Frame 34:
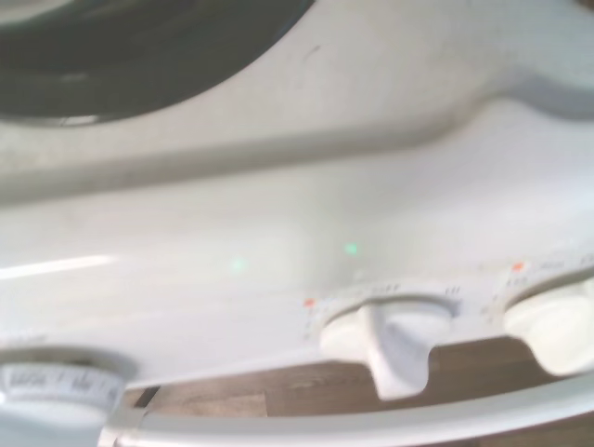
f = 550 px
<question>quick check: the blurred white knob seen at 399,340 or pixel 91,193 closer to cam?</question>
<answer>pixel 91,193</answer>
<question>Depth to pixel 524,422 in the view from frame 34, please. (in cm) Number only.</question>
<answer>30.0</answer>
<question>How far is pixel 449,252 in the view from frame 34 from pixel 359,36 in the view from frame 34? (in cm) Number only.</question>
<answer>7.1</answer>
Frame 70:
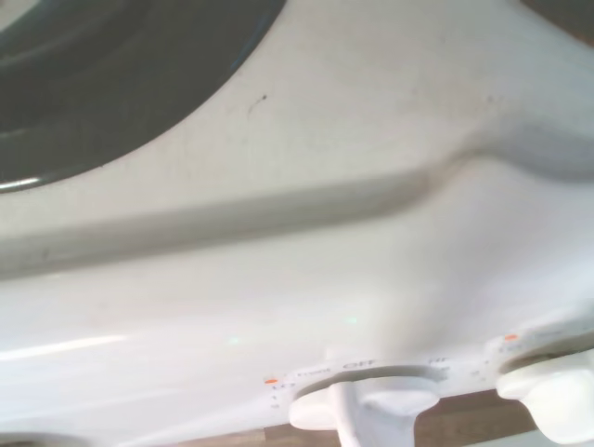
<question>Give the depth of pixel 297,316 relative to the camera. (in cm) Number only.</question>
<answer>13.5</answer>
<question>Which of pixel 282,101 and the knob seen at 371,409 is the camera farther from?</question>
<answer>knob seen at 371,409</answer>
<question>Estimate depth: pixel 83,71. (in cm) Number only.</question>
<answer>14.0</answer>
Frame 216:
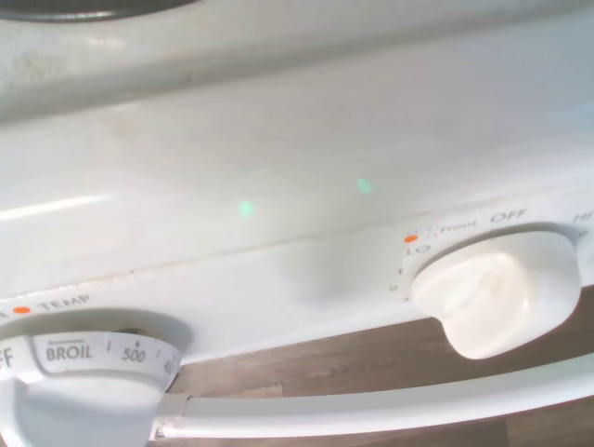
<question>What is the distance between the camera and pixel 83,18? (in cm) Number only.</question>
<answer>12.9</answer>
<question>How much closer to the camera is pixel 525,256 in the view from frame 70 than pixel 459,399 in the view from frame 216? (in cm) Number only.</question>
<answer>13.2</answer>
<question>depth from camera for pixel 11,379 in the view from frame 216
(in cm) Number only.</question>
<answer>14.6</answer>
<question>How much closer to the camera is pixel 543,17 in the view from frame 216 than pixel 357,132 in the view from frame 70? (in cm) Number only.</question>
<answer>2.1</answer>
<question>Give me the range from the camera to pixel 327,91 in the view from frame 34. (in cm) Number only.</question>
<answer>16.9</answer>
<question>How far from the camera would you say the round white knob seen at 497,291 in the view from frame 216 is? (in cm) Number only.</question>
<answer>15.4</answer>
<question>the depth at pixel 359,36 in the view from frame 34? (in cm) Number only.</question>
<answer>17.0</answer>
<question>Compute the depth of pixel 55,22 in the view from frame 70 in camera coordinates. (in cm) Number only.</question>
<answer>13.5</answer>
